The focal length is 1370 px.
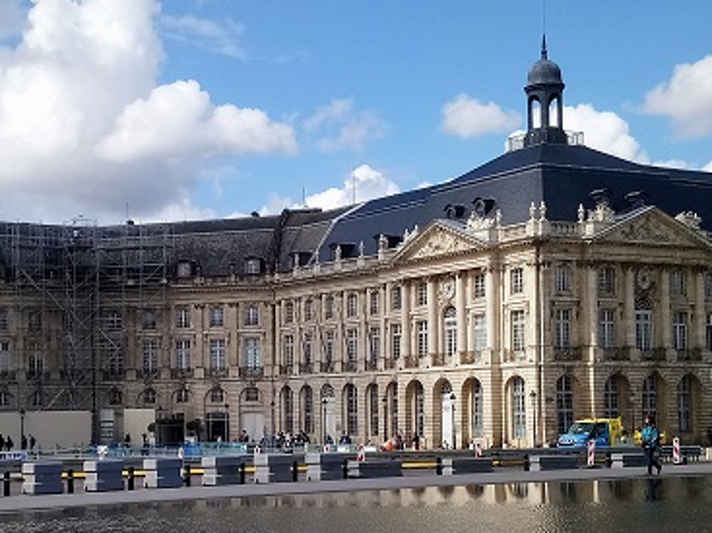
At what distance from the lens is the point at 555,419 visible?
78.5 metres

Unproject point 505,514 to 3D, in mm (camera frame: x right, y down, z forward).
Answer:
(3131, 5270, 28940)

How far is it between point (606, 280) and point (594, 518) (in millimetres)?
54451

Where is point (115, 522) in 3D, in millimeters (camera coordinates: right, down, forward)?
(-5059, 5400, 28352)

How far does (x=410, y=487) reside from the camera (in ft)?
136

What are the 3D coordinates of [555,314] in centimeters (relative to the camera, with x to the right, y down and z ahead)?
(1124, 287, 7866)

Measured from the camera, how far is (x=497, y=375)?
79.9 meters

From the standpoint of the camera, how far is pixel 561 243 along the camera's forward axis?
78622 mm

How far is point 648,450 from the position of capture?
46037 millimetres

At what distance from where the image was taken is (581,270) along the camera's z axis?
79601 millimetres

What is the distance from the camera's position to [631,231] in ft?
265

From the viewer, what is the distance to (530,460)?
51953 millimetres

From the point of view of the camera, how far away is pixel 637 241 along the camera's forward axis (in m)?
81.0
